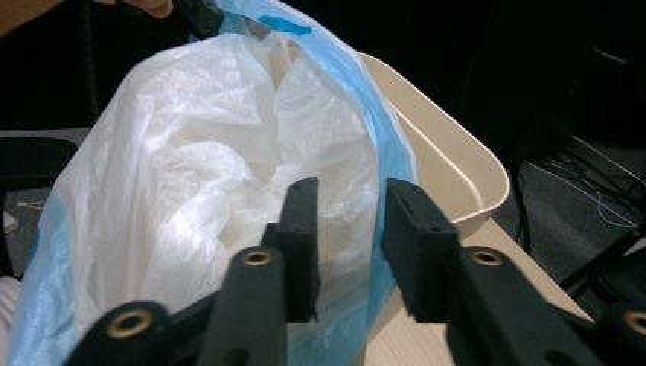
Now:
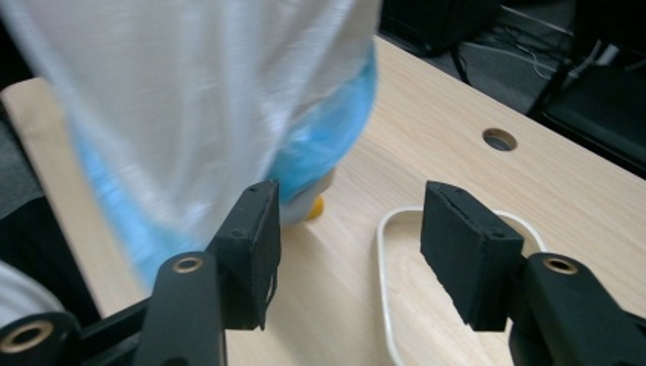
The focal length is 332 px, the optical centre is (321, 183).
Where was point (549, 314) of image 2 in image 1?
on the gripper
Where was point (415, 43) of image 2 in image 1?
hidden
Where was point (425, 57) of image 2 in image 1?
hidden
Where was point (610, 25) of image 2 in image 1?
out of view
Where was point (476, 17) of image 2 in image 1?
[544, 142]
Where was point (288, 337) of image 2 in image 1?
out of view
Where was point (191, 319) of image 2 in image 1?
on the gripper
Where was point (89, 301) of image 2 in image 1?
out of view
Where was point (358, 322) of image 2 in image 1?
out of view
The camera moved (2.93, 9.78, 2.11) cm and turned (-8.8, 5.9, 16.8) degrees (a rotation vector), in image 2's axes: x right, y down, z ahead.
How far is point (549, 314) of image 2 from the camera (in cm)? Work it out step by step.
Match in image 1: it moves with the camera, so can't triangulate
Depth by eye ≈ 5.6 cm
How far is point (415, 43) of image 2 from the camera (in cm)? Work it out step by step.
Match in image 1: hidden, so can't triangulate
Depth by eye ≈ 185.1 cm
